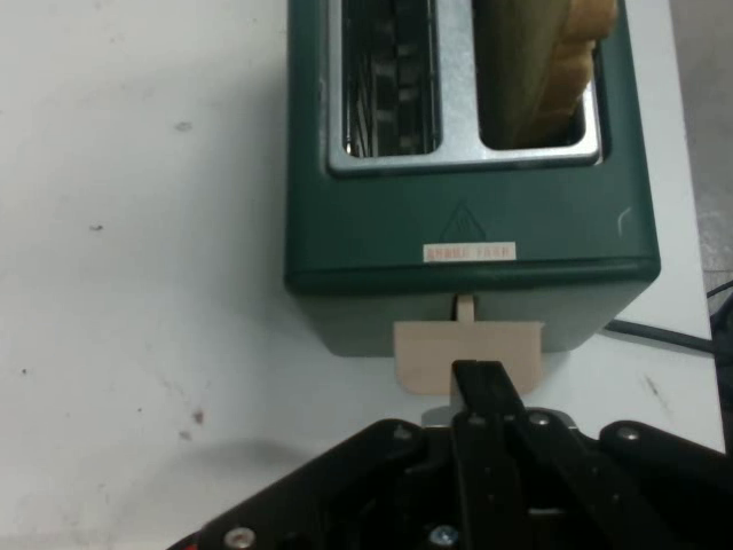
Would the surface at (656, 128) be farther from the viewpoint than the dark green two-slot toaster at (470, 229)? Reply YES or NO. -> YES
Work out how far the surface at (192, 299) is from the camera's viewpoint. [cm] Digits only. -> 39.7
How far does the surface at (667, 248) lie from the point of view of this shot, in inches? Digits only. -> 15.0
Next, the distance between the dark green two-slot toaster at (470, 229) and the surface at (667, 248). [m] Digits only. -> 0.190
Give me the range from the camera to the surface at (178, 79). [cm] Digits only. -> 43.4
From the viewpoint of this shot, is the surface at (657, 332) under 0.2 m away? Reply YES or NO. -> NO
